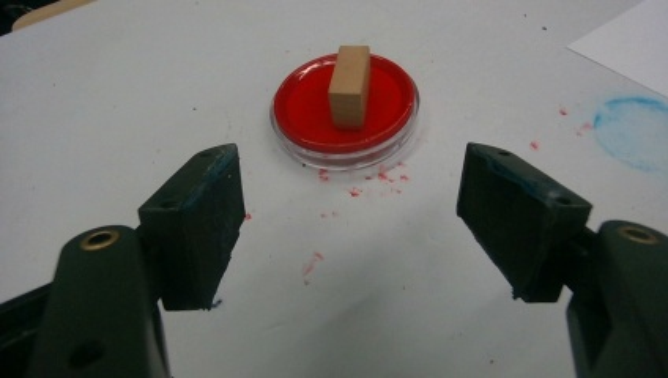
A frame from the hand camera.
A straight line from the wooden block at (350, 85) to point (205, 174) would be 91 mm long.
By my estimate, point (489, 189) is 94 mm from the camera.
Comparing the red dish at (303, 109) with the wooden block at (350, 85), the nearer to the camera is the wooden block.
